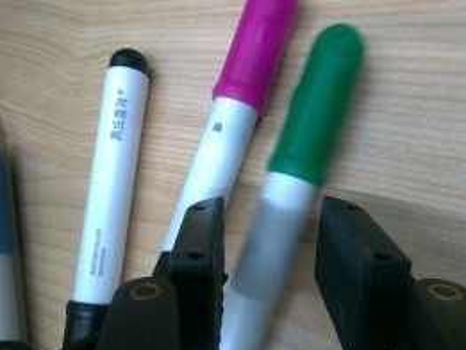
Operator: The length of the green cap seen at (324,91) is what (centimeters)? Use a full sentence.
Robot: In the real world, the longest dimension of the green cap seen at (324,91) is about 4.6 cm.
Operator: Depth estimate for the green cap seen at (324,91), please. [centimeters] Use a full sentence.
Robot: From the lens, the green cap seen at (324,91) is about 10.9 cm away.
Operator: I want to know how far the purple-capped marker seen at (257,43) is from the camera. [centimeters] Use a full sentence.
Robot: The range from the camera to the purple-capped marker seen at (257,43) is 11.9 cm.
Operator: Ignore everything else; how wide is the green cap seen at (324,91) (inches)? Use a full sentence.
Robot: Measured across, the green cap seen at (324,91) comes to 0.6 in.
